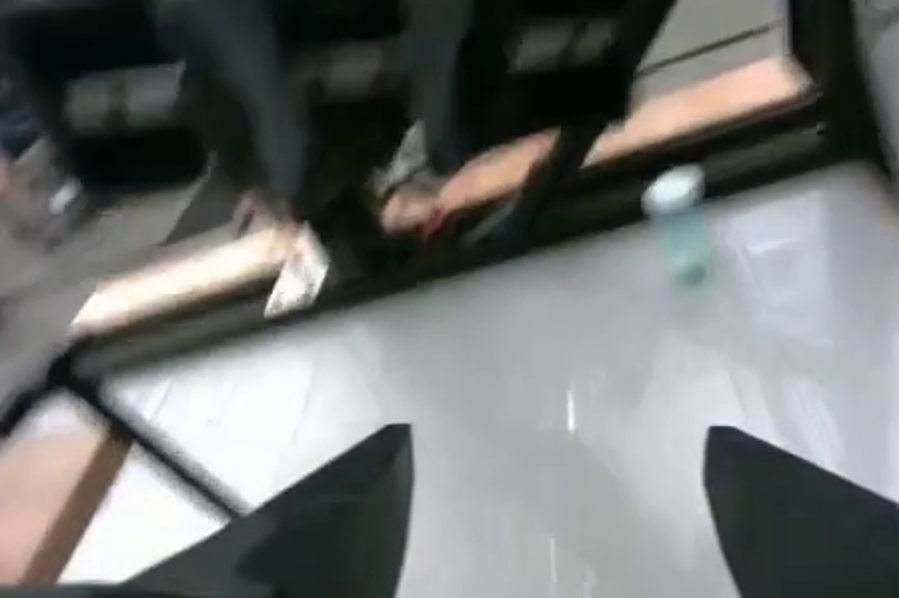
Along the gripper's pointing direction, would the white cap located at (677, 193) lie beyond a 400mm advance?
Answer:
no
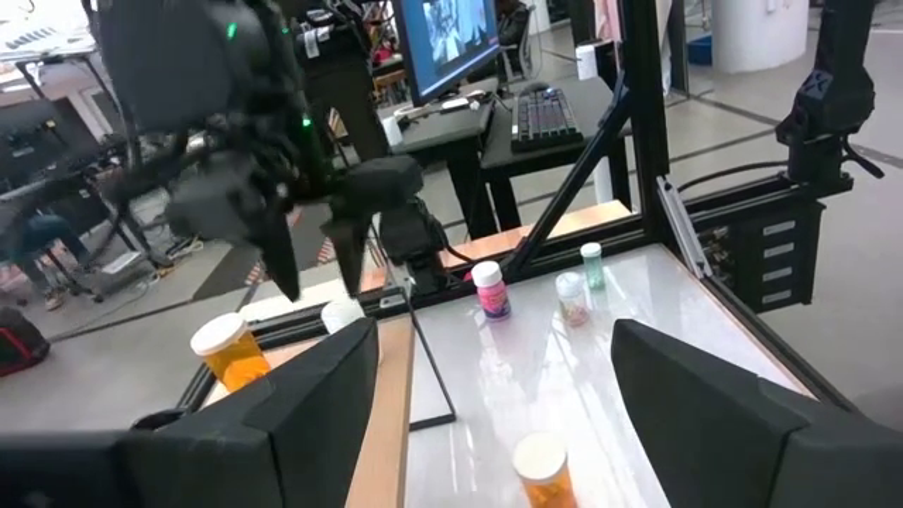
Along the gripper's pointing direction, would the white cap located at (223, 329) lie beyond a 400mm advance?
Answer:
no
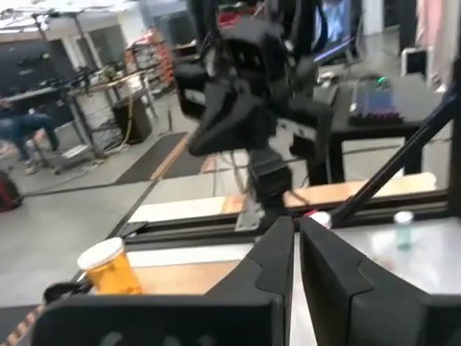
Along the gripper's pointing direction, would the white cap located at (104, 251) lie beyond a 85mm advance?
Answer:
yes
